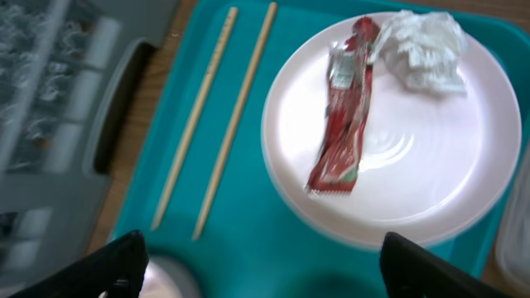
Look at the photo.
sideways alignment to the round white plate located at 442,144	right by 140 mm
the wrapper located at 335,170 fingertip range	139 mm
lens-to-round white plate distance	208 mm
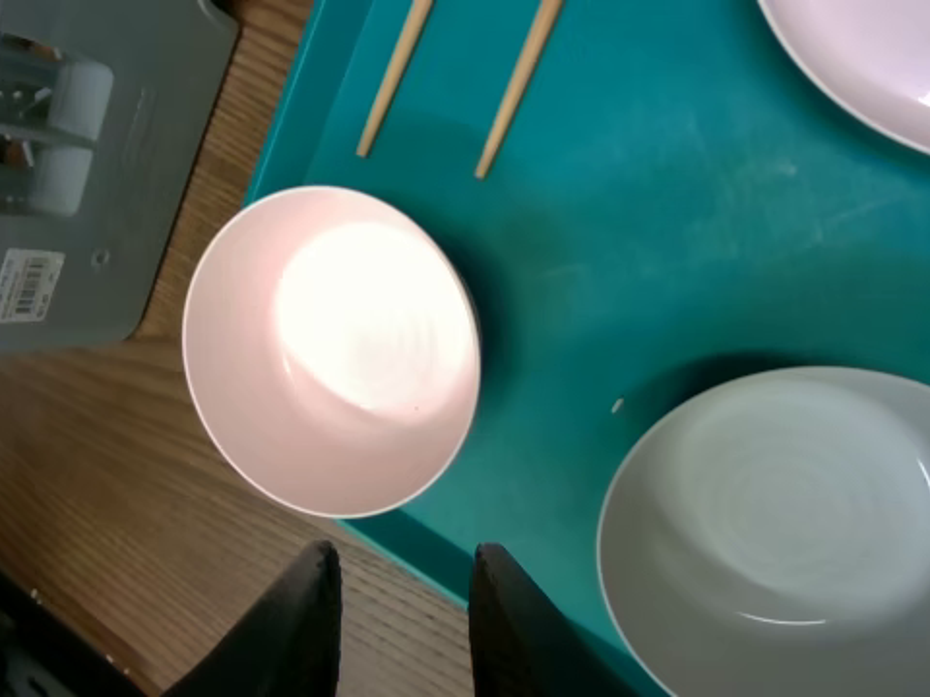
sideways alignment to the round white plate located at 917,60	right by 150 mm
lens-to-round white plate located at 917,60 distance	182 mm
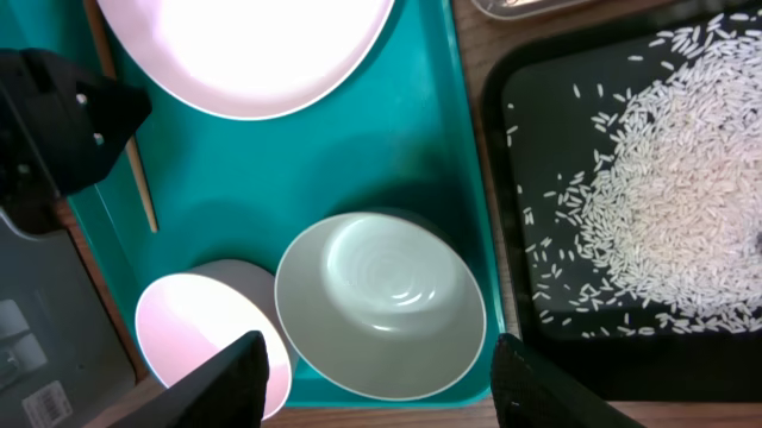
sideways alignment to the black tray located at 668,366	right by 172 mm
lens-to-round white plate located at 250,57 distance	226 mm
